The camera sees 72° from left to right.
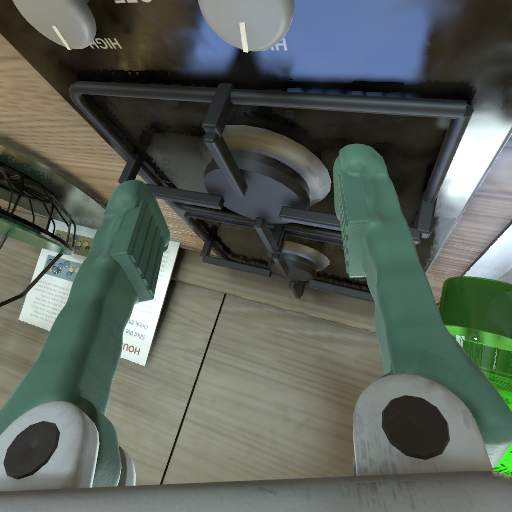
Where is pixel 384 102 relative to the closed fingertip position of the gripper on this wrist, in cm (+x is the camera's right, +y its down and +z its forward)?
(6.7, -5.4, 4.0)

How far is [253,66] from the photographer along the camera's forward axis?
0.19 m

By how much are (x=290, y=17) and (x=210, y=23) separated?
33 millimetres

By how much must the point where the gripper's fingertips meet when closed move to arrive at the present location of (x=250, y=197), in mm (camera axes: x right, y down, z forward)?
(0, -25, 147)

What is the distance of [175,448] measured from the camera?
535mm

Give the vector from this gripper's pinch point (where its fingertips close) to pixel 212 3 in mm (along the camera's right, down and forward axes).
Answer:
(-13, -75, 1)

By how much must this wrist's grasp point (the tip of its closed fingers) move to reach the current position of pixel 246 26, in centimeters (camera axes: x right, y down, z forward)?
(0.0, -6.9, 0.6)

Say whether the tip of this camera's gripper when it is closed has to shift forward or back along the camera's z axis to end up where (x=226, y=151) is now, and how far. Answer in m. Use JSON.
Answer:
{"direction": "forward", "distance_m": 0.079}

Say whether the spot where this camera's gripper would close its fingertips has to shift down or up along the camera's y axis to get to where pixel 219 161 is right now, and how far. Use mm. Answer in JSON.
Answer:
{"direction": "up", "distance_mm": 36}

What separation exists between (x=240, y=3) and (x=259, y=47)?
19 mm

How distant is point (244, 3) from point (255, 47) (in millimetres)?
18

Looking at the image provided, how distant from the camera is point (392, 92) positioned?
0.580 ft

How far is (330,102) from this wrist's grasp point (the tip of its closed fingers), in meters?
0.09

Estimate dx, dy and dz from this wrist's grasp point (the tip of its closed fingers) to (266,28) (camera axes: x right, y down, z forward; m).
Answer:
(0.008, -0.067, 0.004)

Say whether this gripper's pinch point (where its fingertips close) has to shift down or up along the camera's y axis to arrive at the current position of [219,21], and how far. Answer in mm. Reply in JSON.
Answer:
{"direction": "up", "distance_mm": 73}

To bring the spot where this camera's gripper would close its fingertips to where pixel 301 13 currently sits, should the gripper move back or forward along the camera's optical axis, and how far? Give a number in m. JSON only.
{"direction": "forward", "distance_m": 0.019}

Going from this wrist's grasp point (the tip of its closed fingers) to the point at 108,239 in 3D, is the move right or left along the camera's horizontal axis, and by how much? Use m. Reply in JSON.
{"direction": "left", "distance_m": 0.043}

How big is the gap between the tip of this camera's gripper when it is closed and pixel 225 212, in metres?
0.25

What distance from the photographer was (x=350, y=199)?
0.10 meters

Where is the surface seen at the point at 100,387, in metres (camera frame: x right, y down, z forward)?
(-0.037, 0.032, 0.085)
